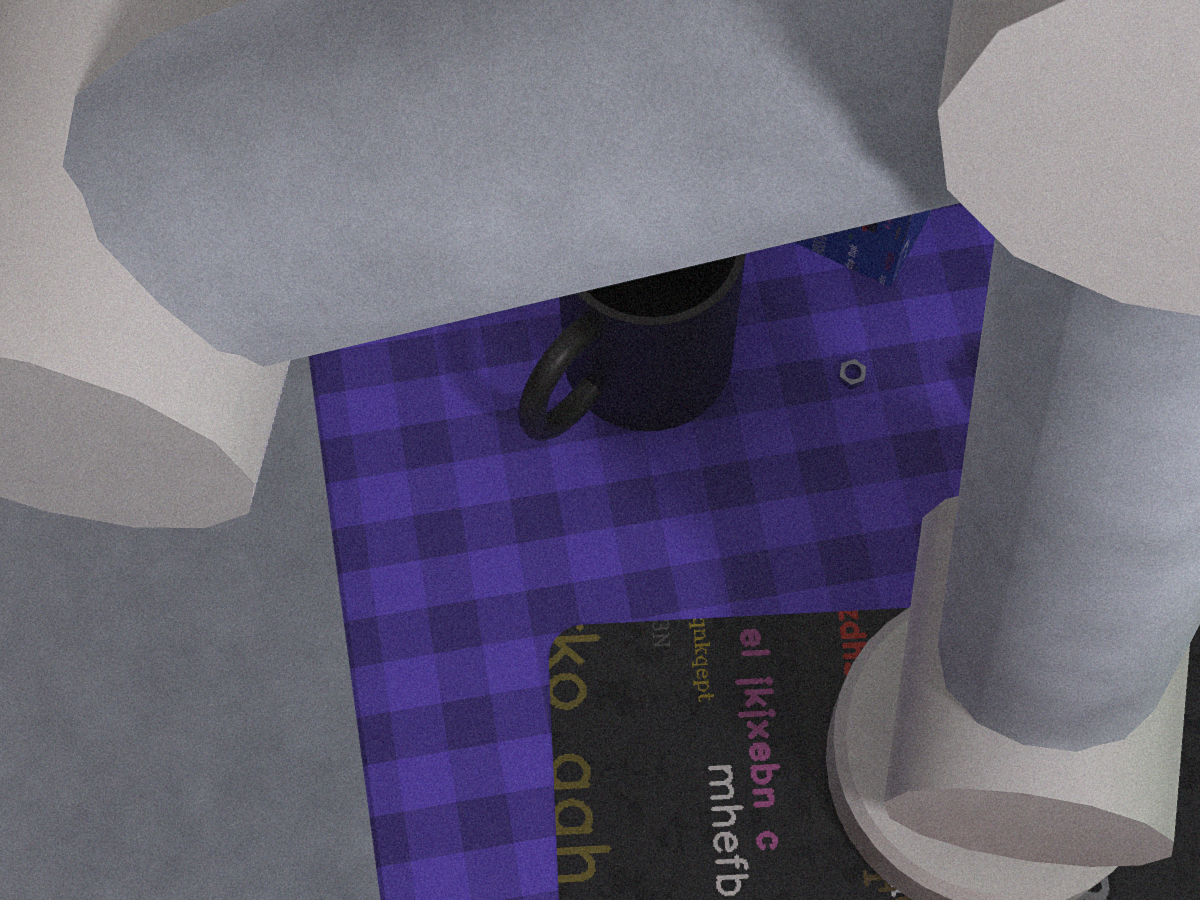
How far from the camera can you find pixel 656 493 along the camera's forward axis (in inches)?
29.77

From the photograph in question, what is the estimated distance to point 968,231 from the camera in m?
0.798

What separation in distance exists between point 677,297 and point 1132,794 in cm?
29.8

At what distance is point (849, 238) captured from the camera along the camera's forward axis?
770 mm

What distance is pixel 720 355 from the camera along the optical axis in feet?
2.400

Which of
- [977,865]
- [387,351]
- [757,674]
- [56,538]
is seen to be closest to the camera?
[977,865]

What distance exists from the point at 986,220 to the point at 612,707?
0.469 meters

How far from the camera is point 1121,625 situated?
0.457 meters

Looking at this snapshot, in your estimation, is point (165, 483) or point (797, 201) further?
point (165, 483)

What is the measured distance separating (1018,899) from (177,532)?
39.08 inches

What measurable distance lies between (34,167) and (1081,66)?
20.2 centimetres

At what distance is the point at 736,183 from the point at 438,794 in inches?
17.93

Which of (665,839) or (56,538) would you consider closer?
(665,839)

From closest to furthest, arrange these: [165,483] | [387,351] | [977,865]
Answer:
1. [165,483]
2. [977,865]
3. [387,351]

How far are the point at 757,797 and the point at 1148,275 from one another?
456mm

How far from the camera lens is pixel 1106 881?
69.8 cm

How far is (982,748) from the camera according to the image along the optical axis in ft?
1.858

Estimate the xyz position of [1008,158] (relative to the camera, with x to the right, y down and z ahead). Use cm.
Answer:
(5.3, -3.8, 25.9)

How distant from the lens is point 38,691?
4.879ft

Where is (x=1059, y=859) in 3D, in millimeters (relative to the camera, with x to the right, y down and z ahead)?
(144, 129, 622)

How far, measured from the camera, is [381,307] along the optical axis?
0.343 metres

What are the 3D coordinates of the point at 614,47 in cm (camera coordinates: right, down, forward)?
(0.2, -5.9, 29.1)
